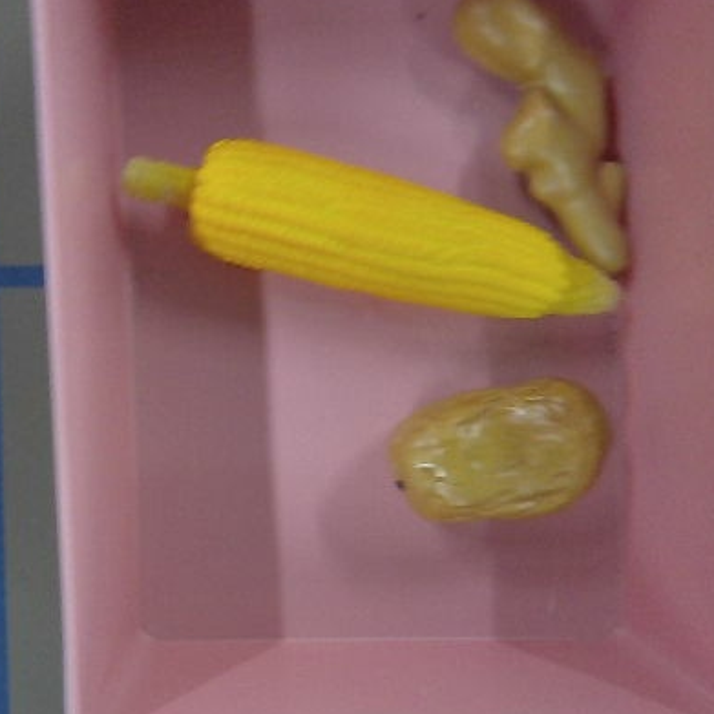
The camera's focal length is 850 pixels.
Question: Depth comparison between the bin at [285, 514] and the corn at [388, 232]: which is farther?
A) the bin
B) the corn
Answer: A

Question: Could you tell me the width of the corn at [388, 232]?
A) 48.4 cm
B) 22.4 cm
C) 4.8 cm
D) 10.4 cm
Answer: C

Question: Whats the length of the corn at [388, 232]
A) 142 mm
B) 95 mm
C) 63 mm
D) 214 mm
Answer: D

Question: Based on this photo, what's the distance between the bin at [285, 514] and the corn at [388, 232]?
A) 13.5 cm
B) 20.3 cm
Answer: A

